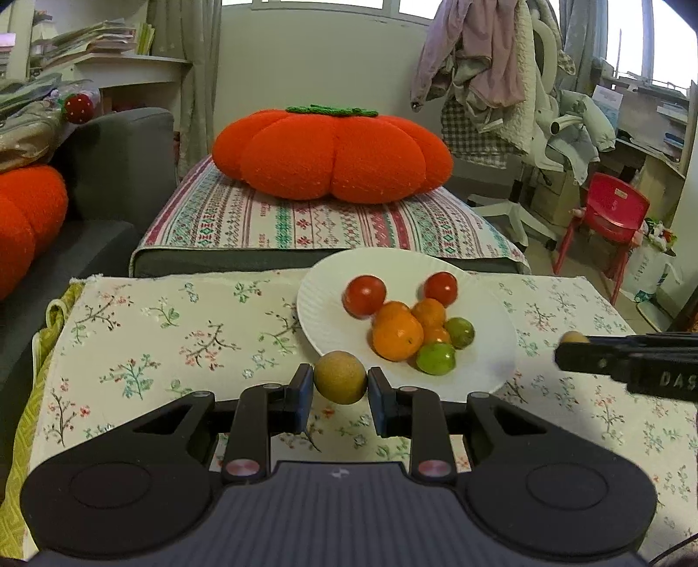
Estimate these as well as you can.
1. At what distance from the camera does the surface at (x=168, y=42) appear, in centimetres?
117.4 centimetres
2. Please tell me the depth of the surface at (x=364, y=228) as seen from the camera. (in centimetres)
40.4 centimetres
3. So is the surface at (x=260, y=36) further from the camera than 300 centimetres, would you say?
no
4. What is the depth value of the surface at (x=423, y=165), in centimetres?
38.7 centimetres
